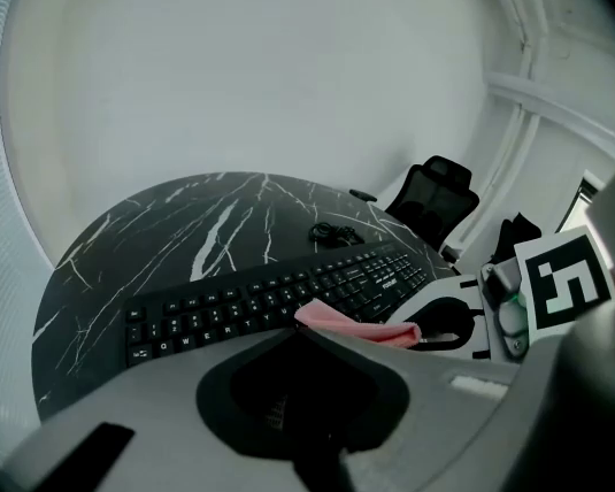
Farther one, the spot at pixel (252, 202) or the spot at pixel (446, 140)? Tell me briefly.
The spot at pixel (446, 140) is the farther one.
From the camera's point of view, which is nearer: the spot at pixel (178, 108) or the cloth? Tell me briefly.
Pretty sure it's the cloth.
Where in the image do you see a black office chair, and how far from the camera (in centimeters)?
(433, 191), 98.3 cm
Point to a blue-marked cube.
I can't find the blue-marked cube in this picture.
